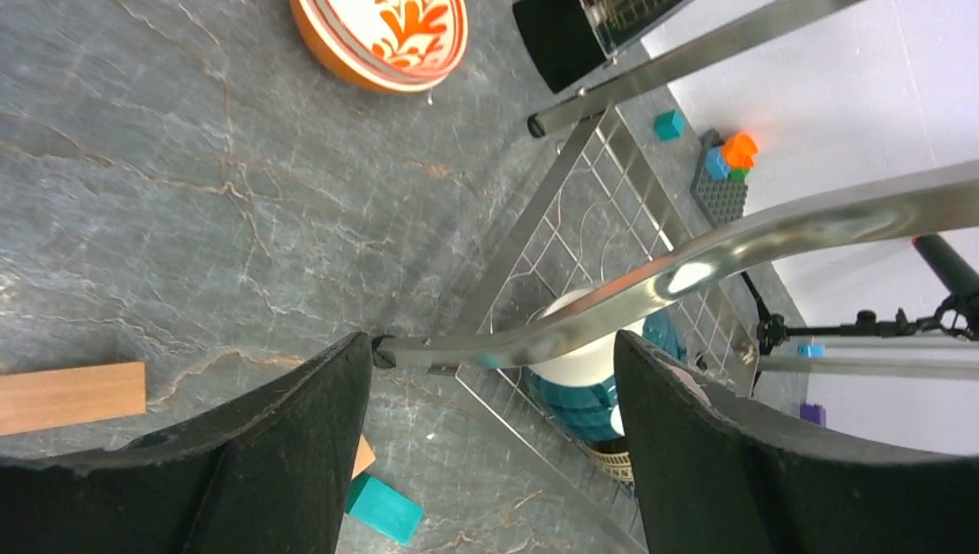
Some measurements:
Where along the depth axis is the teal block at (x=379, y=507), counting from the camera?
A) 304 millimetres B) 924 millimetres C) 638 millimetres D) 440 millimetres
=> A
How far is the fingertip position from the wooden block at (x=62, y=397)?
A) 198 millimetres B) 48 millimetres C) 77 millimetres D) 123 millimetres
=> A
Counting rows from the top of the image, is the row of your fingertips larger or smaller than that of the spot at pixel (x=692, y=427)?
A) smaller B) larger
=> A
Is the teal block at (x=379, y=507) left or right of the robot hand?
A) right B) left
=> B
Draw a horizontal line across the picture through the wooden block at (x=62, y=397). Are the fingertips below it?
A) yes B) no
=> B
